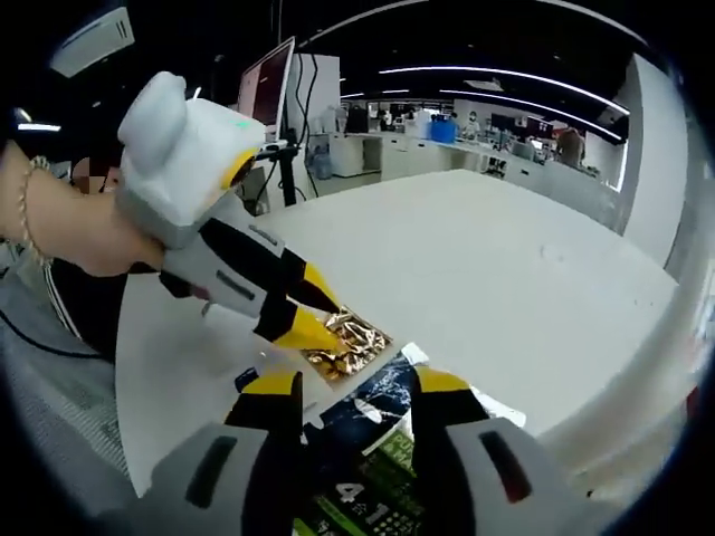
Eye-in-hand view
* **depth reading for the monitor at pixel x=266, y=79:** 38.0 centimeters
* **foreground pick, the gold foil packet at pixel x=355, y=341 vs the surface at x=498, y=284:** the gold foil packet at pixel x=355, y=341
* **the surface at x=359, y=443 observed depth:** 11.7 centimeters
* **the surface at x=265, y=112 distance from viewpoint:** 40.3 centimeters
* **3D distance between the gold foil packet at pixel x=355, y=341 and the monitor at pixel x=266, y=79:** 56.3 centimeters
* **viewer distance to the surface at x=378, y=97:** 446.7 centimeters
